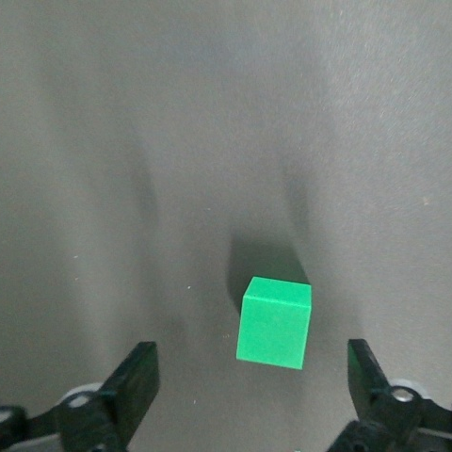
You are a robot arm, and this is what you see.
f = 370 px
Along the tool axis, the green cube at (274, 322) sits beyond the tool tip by 2.2 cm.
